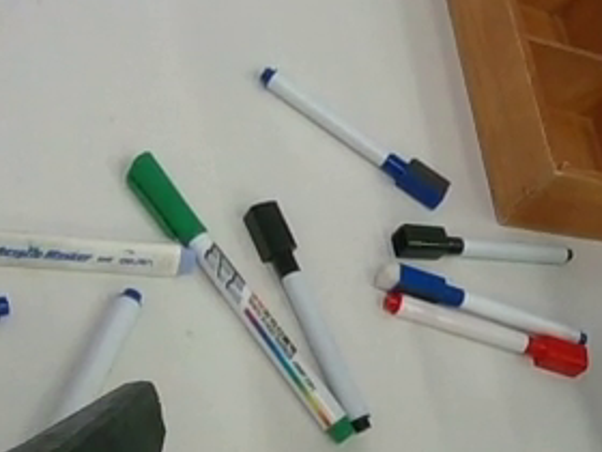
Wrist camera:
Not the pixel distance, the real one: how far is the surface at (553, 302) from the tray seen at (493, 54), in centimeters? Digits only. 14
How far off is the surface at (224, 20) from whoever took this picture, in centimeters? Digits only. 42
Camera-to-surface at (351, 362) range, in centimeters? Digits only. 35
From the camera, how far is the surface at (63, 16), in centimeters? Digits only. 39
